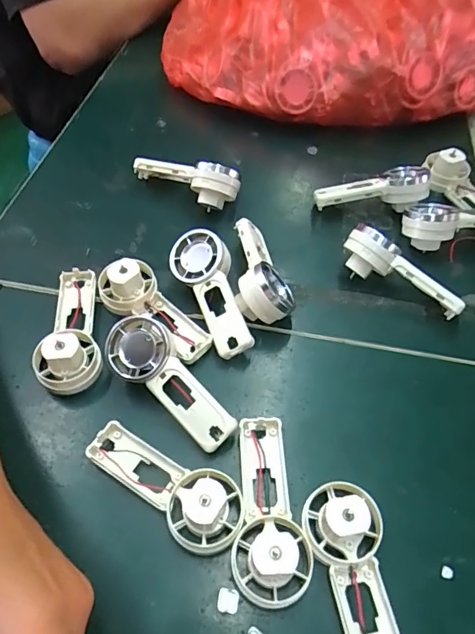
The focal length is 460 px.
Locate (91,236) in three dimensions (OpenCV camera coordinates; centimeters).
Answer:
(-11.8, -6.5, 37.4)

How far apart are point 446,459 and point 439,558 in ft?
0.186

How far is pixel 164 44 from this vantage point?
19.53 inches

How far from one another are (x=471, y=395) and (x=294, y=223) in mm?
186

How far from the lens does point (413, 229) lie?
34.8cm

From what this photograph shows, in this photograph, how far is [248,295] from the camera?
11.99 inches

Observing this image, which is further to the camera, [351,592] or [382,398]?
[382,398]

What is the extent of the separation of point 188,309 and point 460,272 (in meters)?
0.210

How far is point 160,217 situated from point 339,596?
293mm

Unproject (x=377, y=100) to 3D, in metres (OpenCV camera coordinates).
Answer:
(0.133, -0.205, 0.441)

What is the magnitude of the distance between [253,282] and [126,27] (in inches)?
16.52

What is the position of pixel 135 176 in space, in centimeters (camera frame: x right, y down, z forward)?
(-8.9, -12.2, 40.5)

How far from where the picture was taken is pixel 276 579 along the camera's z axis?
0.726 ft

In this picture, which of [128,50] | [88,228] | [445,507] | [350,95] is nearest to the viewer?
[445,507]

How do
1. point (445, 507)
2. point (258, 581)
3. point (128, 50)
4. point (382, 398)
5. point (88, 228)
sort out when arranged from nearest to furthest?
point (258, 581)
point (445, 507)
point (382, 398)
point (88, 228)
point (128, 50)

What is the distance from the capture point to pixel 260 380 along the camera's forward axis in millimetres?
301

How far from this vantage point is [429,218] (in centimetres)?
34.3

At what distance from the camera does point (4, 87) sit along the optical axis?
2.502 ft

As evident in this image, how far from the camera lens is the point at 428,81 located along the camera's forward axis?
0.426m

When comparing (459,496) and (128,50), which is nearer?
(459,496)

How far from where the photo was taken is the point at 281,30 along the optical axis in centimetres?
43.9

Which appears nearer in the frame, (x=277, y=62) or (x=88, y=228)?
(x=88, y=228)

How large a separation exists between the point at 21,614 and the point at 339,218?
33.6 centimetres
